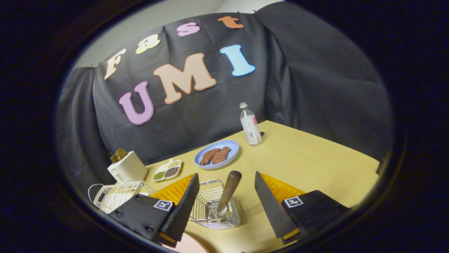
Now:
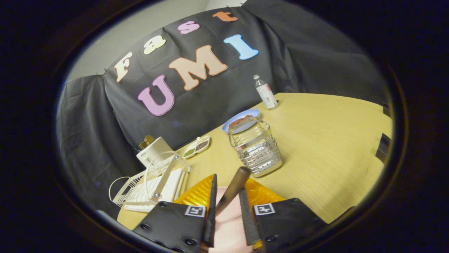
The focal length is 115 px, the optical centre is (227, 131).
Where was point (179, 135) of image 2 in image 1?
[154, 148]
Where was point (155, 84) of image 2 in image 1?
[136, 90]
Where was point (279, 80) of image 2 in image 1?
[271, 105]
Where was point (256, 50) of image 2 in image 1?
[253, 66]
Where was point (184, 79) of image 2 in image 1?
[166, 90]
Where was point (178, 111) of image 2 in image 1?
[155, 123]
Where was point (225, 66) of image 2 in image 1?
[213, 82]
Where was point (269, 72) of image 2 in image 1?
[261, 94]
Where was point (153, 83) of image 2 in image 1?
[135, 89]
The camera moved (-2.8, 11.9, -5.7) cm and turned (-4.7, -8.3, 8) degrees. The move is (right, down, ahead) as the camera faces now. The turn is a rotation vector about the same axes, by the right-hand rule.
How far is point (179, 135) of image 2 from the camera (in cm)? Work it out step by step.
Same point in image 1: (154, 148)
Lens distortion: too large to triangulate
Depth ≈ 85.3 cm
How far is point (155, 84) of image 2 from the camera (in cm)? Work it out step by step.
Same point in image 1: (136, 90)
Lens distortion: too large to triangulate
Depth ≈ 69.6 cm
